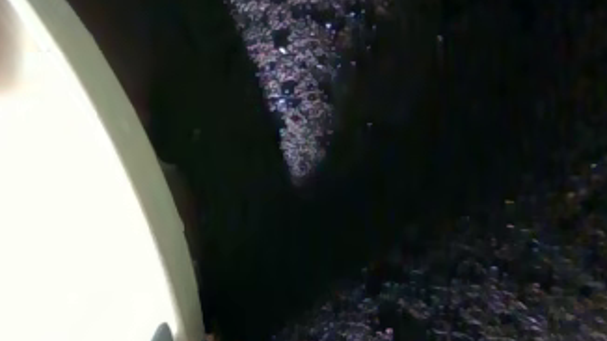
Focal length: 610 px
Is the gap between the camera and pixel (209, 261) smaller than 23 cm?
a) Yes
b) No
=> a) Yes
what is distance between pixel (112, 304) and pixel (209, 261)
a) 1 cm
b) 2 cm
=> b) 2 cm
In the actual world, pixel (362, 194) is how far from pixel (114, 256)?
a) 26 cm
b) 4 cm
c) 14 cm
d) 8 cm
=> b) 4 cm
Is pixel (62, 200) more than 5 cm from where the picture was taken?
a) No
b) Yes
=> b) Yes
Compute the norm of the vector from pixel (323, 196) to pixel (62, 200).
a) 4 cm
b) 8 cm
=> a) 4 cm
